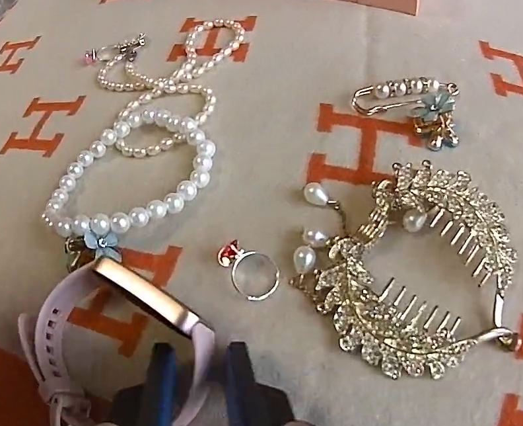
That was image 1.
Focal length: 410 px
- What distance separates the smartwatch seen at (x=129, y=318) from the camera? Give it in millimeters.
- 138 mm
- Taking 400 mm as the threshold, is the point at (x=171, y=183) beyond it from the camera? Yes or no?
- no
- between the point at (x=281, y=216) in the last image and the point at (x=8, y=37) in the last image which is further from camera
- the point at (x=8, y=37) in the last image
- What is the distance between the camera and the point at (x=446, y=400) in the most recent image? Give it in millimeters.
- 110 mm
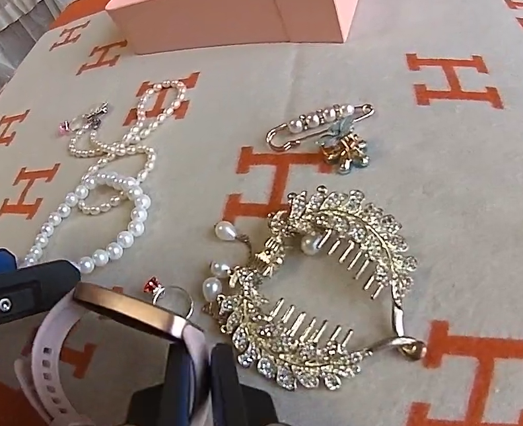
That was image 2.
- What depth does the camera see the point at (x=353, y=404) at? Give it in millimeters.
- 119 mm
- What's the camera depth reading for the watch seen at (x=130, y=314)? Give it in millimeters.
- 115 mm
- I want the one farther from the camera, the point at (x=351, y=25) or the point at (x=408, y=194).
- the point at (x=351, y=25)
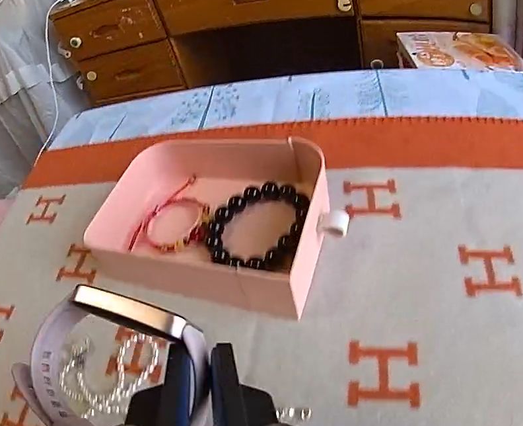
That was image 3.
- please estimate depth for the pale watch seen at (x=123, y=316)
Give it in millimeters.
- 116 mm
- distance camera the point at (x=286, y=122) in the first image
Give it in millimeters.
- 173 mm
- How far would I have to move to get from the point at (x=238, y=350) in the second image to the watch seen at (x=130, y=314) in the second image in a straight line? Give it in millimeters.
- 45 mm
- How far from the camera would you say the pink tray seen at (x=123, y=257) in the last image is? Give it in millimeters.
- 285 mm
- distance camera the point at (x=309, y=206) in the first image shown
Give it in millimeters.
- 151 mm
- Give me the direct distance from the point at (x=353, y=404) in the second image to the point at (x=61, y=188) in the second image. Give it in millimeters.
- 203 mm
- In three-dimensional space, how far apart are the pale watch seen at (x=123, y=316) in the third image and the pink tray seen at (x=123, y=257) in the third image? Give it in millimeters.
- 179 mm
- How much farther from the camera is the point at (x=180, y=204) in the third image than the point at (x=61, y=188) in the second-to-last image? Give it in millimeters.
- 143 mm
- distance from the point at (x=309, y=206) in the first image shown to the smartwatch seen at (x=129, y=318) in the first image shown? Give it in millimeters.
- 78 mm
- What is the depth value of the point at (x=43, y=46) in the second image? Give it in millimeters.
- 399 mm
